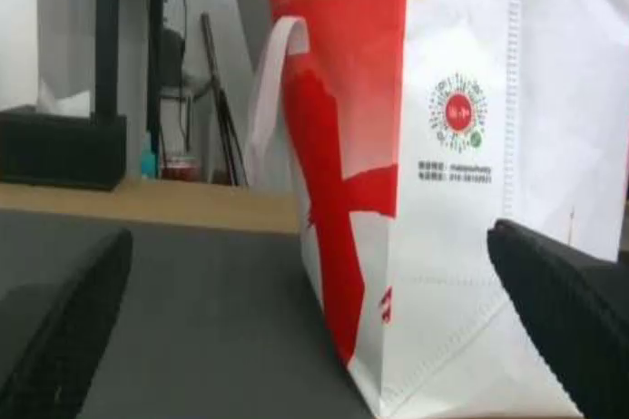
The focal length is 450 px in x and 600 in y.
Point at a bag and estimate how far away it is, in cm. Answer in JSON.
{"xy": [452, 83], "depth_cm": 32.4}
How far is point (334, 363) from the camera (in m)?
0.416
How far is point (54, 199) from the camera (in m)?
0.739
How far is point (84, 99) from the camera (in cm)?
84.7
